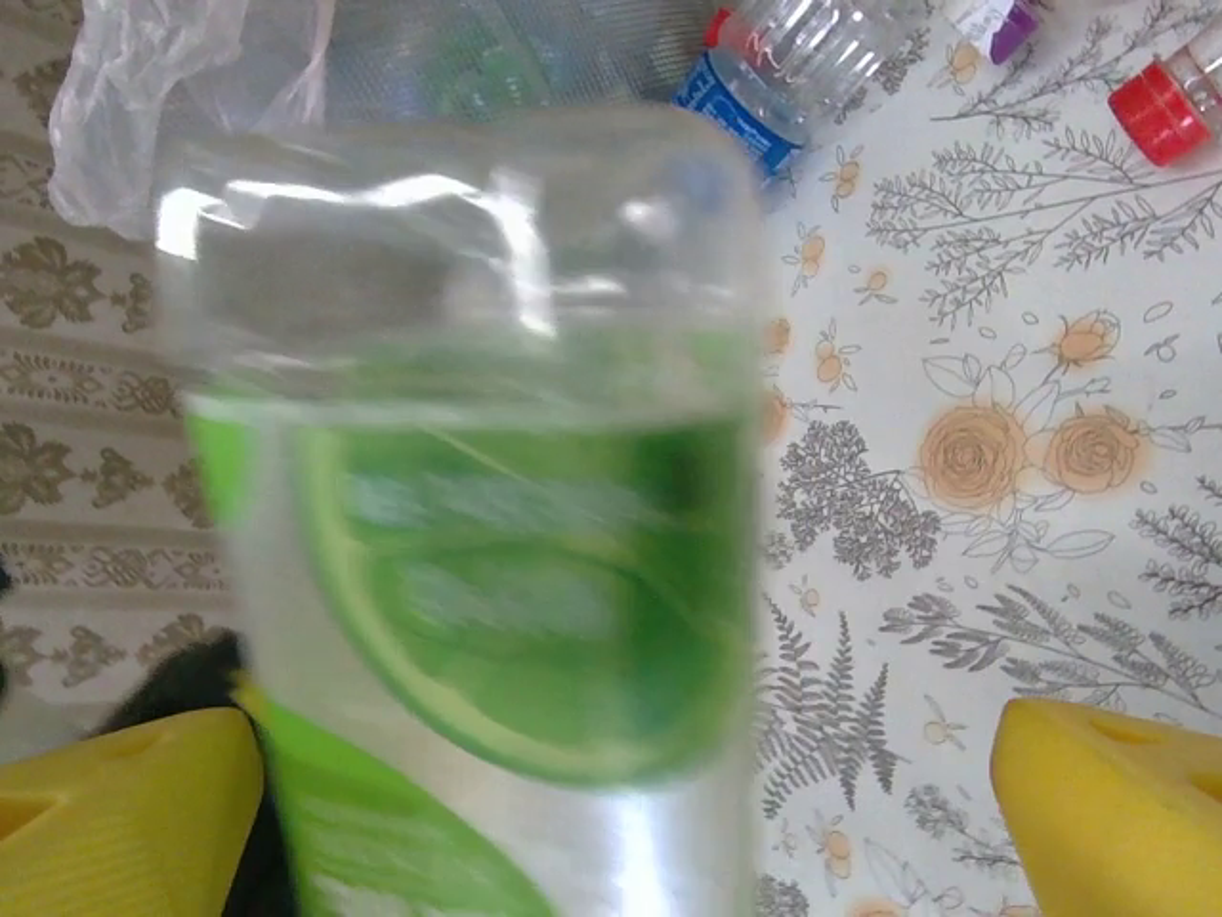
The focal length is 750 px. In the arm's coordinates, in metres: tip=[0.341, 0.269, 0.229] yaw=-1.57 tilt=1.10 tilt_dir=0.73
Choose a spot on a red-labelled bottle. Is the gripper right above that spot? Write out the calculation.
Red-labelled bottle: at (1169, 106)
Going straight down, the gripper lands at: (1192, 693)
Error right in the picture: about 0.036 m (measured in the arm's xy plane; from this camera angle, the point appears left of the landing spot)
Error up in the picture: about 0.167 m
Picture right, in the arm's axes = (cos(yaw), sin(yaw)) = (cos(-1.57), sin(-1.57)) = (0.001, -1.000)
Picture up, in the arm's axes = (-sin(yaw), cos(yaw)) = (1.000, 0.001)
Move = error right * picture right + error up * picture up = 0.036 * (0.001, -1.000) + 0.167 * (1.000, 0.001) = (0.167, -0.036) m
Goal = tip + move = (0.341, 0.269) + (0.167, -0.036) = (0.508, 0.233) m
Length of the move = sqrt(0.167^2 + (-0.036)^2) = 0.171 m
Lined up (within 0.02 m)? 0.171 >= 0.02, so no
